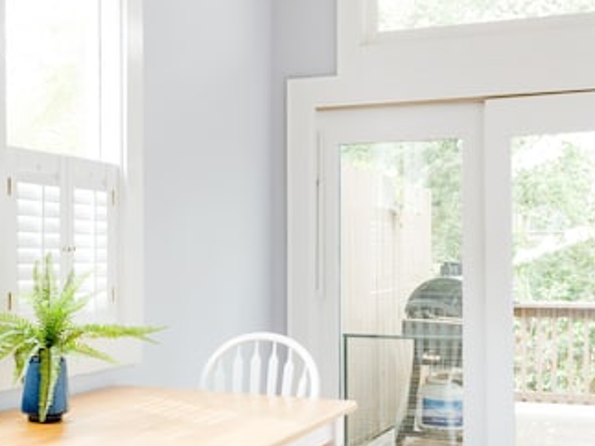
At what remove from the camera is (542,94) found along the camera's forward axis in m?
3.97

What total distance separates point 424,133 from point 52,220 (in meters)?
2.00

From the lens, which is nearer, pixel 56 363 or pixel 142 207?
pixel 56 363

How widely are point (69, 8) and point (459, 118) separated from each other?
1894mm

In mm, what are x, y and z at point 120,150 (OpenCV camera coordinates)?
(-608, -249, 3075)

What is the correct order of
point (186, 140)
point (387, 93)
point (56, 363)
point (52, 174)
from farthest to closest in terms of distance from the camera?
point (387, 93), point (186, 140), point (52, 174), point (56, 363)

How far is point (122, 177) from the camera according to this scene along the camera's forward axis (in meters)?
3.07

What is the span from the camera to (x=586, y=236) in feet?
12.7

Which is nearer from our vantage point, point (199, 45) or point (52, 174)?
point (52, 174)

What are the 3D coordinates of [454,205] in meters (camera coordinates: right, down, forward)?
(0.70, -0.08, 4.12)

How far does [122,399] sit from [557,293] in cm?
204

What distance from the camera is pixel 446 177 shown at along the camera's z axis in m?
4.13

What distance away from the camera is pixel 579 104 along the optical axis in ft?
12.8

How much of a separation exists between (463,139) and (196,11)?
1328 mm

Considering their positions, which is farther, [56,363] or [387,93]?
[387,93]

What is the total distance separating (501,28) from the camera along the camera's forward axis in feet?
13.2

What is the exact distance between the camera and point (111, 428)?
2240 millimetres

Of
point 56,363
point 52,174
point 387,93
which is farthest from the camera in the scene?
point 387,93

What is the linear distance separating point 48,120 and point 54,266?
18.3 inches

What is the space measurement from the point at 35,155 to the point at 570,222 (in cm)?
231

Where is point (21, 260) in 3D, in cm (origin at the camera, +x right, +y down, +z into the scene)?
(-80, 11, 256)

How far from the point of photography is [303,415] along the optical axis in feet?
8.07

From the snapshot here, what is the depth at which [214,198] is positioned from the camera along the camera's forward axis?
3.74 m
